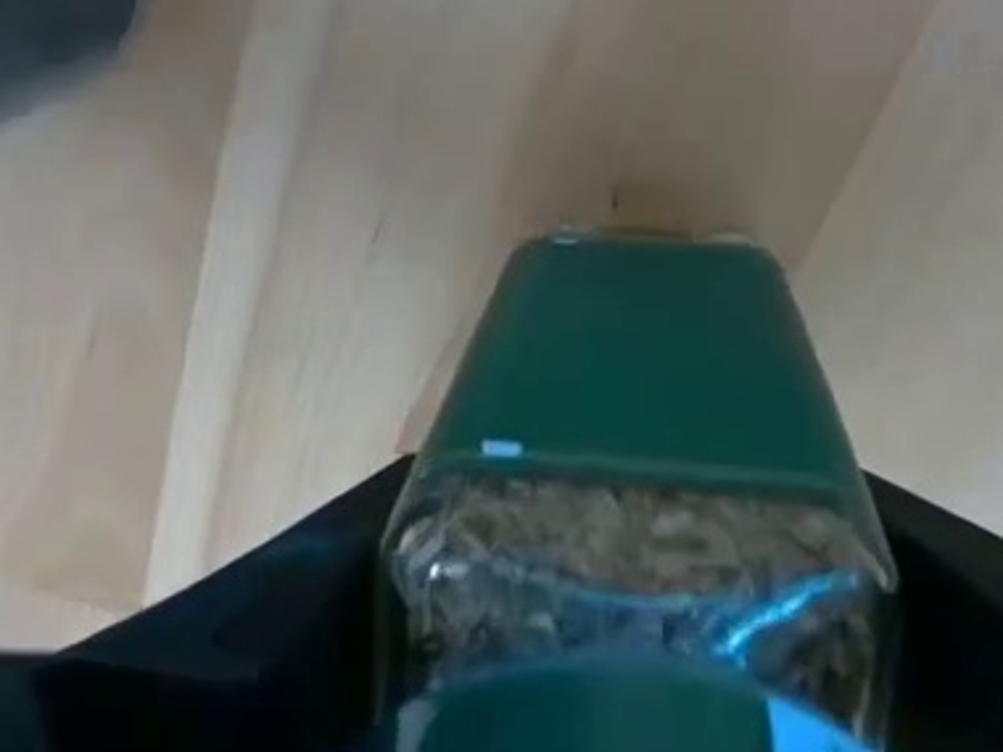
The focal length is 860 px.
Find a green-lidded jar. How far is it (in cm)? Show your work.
Position in the image: (634, 518)
Endpoints: (427, 445), (870, 499)
Size in the image = sqrt((870 - 427)^2 + (499 - 445)^2) = 446 px
True size: about 4.0 cm
Depth = focal length * true size / size in the image = 860 * 4.0 / 446 = 7.7 cm
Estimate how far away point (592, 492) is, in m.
0.07
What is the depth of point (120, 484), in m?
0.17
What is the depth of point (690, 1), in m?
0.12
